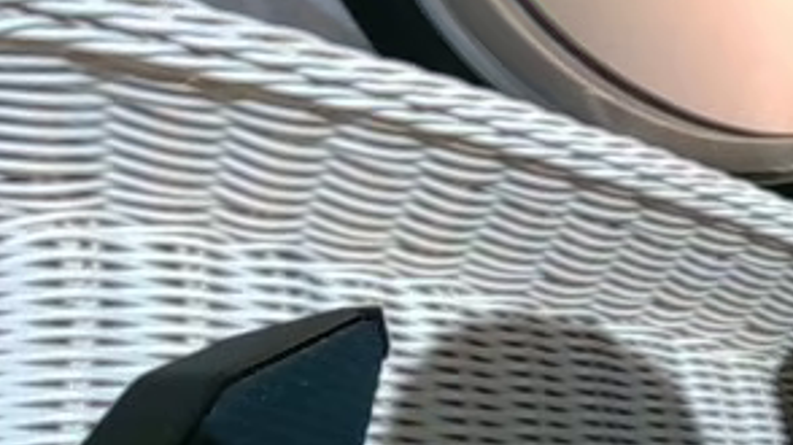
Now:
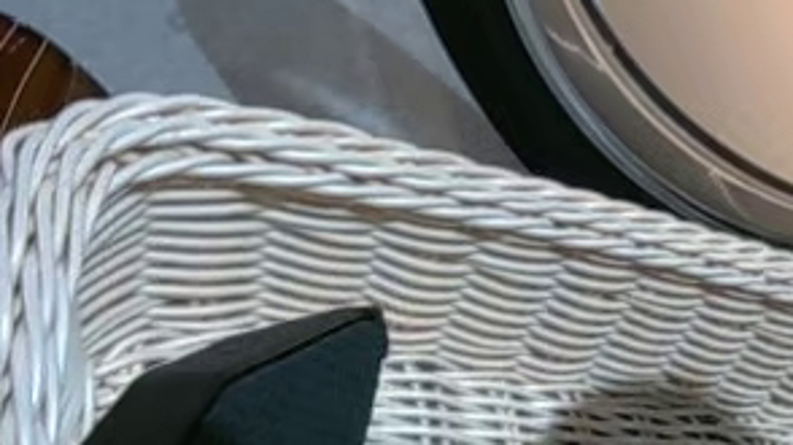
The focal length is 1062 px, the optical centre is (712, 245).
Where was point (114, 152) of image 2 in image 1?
out of view
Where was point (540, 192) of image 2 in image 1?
[396, 75]
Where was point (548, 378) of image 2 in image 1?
[419, 273]
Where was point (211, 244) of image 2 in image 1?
[46, 116]
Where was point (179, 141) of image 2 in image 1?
out of view
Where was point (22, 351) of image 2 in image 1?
out of view
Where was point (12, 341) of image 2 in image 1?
out of view
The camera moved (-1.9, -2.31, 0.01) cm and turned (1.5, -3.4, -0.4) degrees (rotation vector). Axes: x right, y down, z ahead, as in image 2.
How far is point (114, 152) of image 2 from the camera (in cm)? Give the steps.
Same point in image 1: out of view, so can't triangulate
Depth by eye ≈ 21.7 cm
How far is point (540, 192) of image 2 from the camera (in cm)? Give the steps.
Same point in image 1: (396, 75)
Lens distortion: small
With the camera's turn undone = (396, 75) rotated by (-1.5, 3.4, 0.4) degrees = (466, 104)
Shift in y = 104 − 192 = -88 px
Pixels from centre = 104 − 245 = -141 px
Depth = (focal length × move down − pixels from centre × move ahead) / shift = (1062 × (-2.31) − (-141) × 0.01) / (-88) = (-2453.22 − (-1.41)) / (-88) = -2451.81 / (-88) = 27.9 cm
